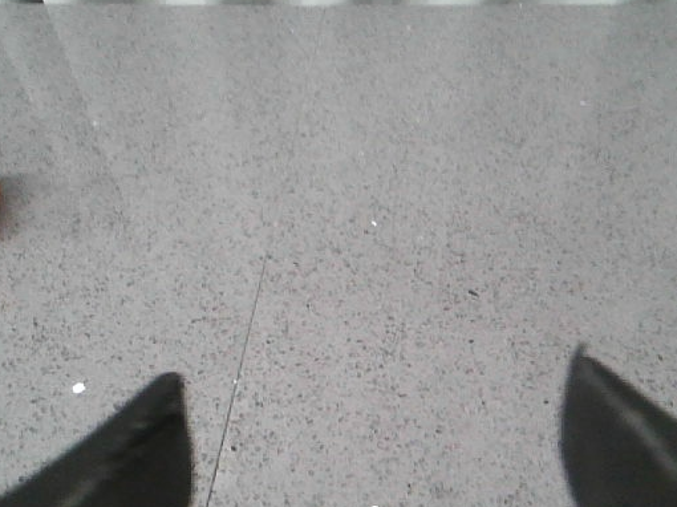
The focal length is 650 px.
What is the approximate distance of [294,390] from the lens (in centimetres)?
33.0

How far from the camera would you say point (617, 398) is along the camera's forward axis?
9.5cm

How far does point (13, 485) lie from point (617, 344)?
298mm

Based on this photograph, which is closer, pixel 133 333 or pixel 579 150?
pixel 133 333

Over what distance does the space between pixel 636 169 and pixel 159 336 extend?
324 mm

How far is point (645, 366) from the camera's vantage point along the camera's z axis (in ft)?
1.079

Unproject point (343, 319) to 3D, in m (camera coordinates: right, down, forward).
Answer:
(0.003, 0.036, 0.359)

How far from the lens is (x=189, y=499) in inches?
4.42

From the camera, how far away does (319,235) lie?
406 mm

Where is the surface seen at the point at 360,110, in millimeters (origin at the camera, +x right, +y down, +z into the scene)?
(17, -110, 500)

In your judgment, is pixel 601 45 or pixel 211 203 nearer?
pixel 211 203

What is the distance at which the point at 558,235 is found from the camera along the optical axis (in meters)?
0.396

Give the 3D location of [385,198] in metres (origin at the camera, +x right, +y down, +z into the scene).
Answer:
(0.031, -0.036, 0.427)

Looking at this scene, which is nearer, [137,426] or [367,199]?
[137,426]

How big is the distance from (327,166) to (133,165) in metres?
0.137

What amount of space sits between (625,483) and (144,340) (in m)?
0.304

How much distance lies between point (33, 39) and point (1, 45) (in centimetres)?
2.7

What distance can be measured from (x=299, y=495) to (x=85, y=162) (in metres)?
0.295

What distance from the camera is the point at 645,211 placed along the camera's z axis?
0.407 m

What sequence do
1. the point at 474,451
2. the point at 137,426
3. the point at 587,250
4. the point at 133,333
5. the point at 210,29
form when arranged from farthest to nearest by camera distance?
1. the point at 210,29
2. the point at 587,250
3. the point at 133,333
4. the point at 474,451
5. the point at 137,426

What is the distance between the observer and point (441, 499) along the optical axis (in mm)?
288

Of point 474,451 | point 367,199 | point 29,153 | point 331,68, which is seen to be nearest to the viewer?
point 474,451

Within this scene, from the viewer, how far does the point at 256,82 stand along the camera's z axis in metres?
0.535
